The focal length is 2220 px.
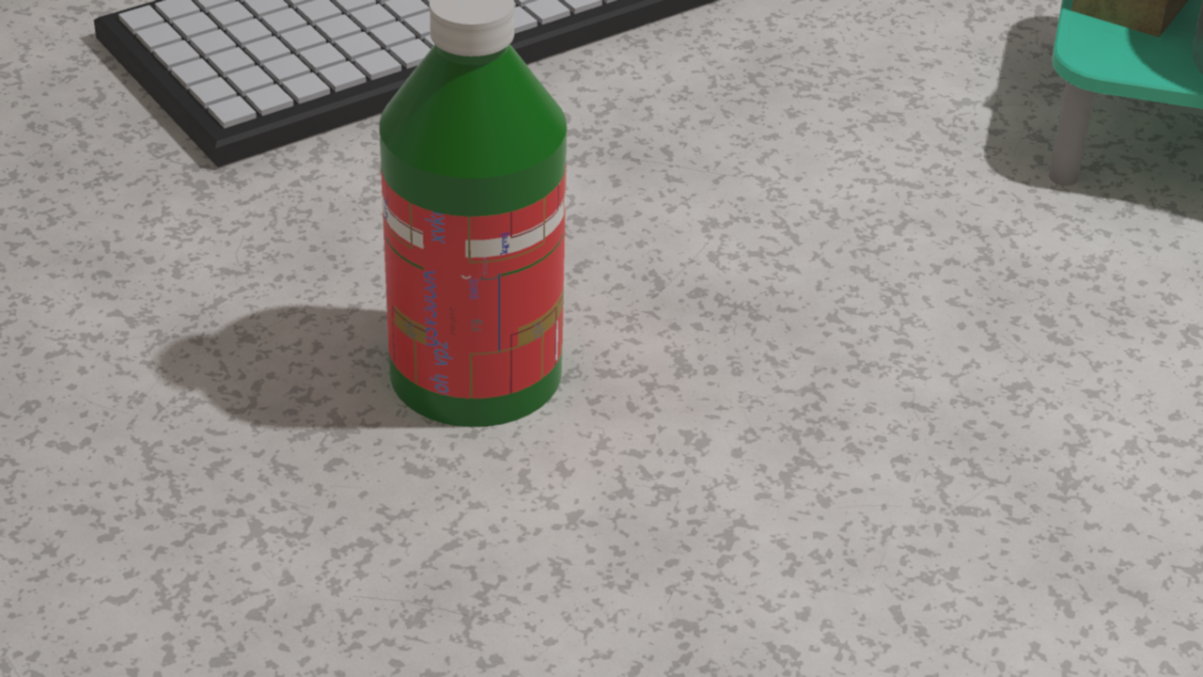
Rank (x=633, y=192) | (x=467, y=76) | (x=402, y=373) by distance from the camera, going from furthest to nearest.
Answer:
(x=633, y=192) → (x=402, y=373) → (x=467, y=76)

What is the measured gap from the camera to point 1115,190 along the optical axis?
3.299ft

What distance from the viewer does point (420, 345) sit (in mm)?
849

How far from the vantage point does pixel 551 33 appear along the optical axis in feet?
3.518

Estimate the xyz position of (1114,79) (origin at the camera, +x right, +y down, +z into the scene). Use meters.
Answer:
(0.222, -0.112, 0.960)

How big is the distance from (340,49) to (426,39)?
1.61 inches

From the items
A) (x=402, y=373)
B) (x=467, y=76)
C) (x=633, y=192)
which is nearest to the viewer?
(x=467, y=76)

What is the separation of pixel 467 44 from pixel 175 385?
0.657 feet

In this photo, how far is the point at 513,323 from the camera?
0.840 m

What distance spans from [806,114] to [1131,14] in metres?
0.156

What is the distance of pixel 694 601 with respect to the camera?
0.798 m

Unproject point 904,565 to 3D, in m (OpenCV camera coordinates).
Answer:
(0.111, 0.083, 0.815)

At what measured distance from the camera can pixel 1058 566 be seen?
0.816 meters

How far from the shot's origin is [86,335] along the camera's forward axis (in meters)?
0.905

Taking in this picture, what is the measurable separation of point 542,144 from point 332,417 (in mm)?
148

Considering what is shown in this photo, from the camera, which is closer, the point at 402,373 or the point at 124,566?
the point at 124,566

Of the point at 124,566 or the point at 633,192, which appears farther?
the point at 633,192

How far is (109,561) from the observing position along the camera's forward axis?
80.5cm

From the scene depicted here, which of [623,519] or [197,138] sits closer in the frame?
[623,519]

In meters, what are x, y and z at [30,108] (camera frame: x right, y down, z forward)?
(-0.266, -0.107, 1.033)

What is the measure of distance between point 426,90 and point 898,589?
0.248 metres

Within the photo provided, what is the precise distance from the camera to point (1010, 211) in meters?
0.991

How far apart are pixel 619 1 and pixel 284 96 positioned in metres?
0.183
